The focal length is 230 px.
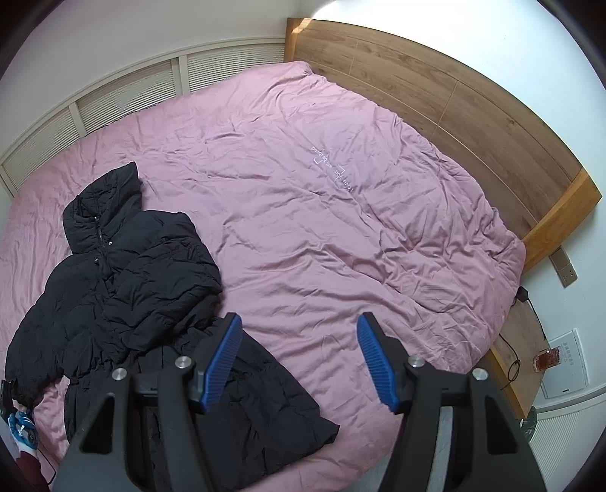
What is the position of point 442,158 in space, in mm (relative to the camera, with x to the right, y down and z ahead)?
(469, -319, 608)

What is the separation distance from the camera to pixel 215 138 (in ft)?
2.368

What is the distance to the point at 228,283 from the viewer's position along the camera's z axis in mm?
473

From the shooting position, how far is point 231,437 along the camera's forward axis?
26.6 centimetres

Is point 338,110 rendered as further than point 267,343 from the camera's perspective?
Yes

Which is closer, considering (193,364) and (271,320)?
(193,364)

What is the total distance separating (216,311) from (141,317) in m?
0.156

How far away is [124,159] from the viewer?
0.645 metres

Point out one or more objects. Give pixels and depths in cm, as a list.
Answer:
- hood (102, 201): 45.6 cm
- wooden headboard (436, 98): 60.7 cm
- black padded coat (125, 288): 35.8 cm

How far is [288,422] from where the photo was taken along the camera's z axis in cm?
28.6

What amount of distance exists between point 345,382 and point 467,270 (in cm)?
43.5

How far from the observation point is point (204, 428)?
262 mm

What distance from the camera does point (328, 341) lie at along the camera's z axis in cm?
43.2

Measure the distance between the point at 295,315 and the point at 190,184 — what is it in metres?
0.464

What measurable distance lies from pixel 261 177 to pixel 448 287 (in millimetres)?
580

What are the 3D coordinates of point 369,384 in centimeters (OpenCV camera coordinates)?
(13.8, 25.5, 39.3)

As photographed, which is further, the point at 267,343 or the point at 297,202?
the point at 297,202

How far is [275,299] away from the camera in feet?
1.500
